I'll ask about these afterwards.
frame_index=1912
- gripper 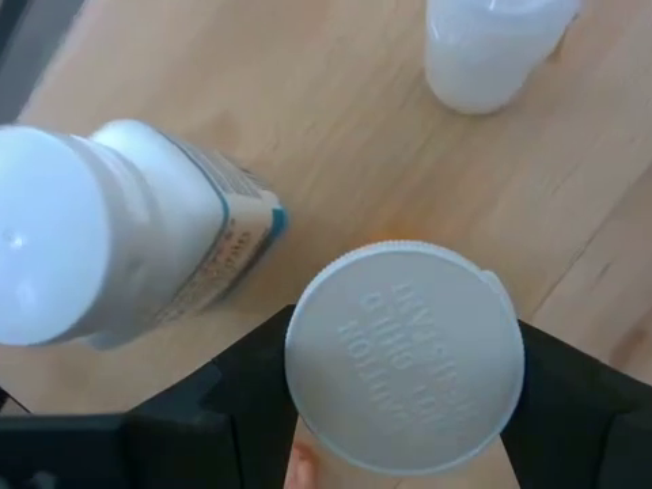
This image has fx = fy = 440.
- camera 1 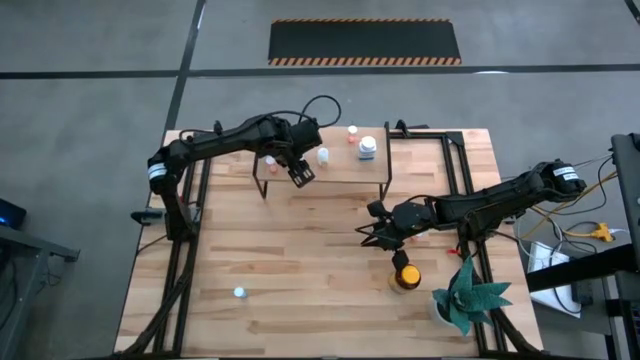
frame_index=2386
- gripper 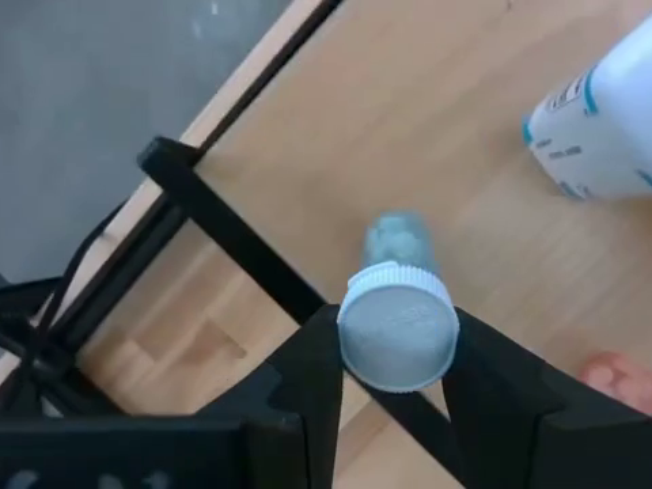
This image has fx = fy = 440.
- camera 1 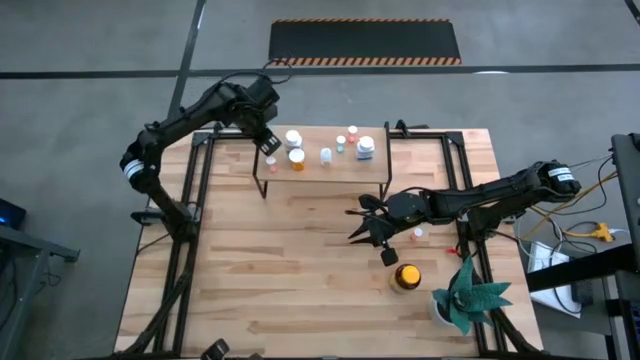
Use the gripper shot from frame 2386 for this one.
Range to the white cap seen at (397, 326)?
Approximately 0.089 m.
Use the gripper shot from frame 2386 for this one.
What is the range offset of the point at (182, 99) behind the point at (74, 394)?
About 0.813 m further away.
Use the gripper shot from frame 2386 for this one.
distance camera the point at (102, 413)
Roughly 0.336 m.
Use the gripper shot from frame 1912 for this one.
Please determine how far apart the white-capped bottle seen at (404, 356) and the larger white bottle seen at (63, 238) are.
Best guess: 0.063 m.
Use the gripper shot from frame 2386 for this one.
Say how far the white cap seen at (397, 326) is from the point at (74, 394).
The distance is about 0.325 m.
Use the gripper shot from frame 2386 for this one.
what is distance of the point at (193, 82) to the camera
The depth is 1.134 m.
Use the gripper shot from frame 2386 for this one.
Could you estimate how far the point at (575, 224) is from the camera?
About 0.148 m.
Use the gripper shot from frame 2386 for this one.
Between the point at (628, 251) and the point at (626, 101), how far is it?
My estimate is 0.085 m.
